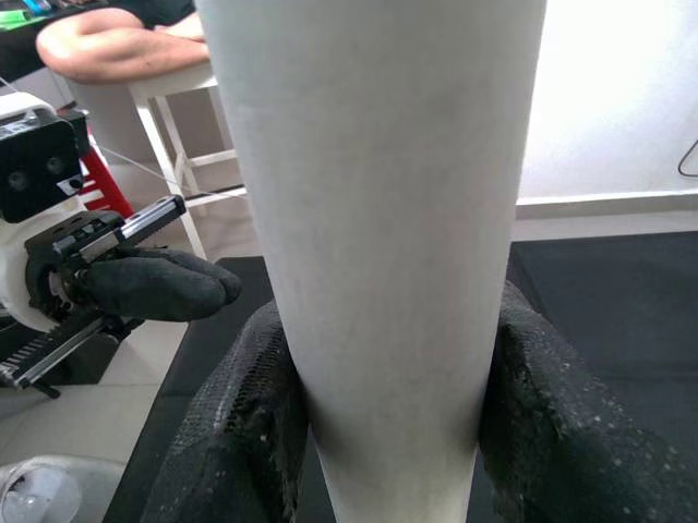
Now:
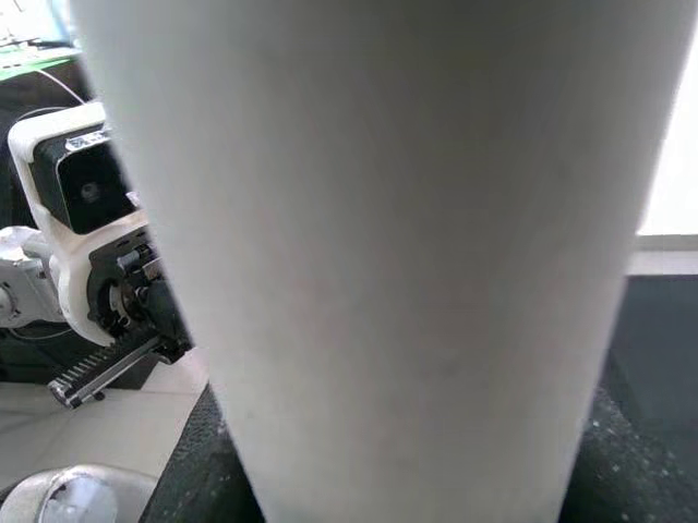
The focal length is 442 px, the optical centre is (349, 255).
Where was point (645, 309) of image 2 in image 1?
[563, 268]
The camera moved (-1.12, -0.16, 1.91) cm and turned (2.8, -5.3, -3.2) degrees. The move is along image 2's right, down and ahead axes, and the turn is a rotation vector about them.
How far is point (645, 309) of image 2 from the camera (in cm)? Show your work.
Match in image 1: (563, 268)
Lens distortion: small
Corrected for the turn = (563, 268) rotated by (-2.8, 5.3, 3.2) degrees = (615, 305)
Shift in x = 615 - 645 = -30 px
Pixels from centre = 615 - 349 = 266 px
Depth = (focal length * move right - pixels from centre * move ahead) / shift = (442 * (-1.12) - 266 * 1.91) / (-30) = (-495.04 - 508.06) / (-30) = -1003.1 / (-30) = 33.4 cm
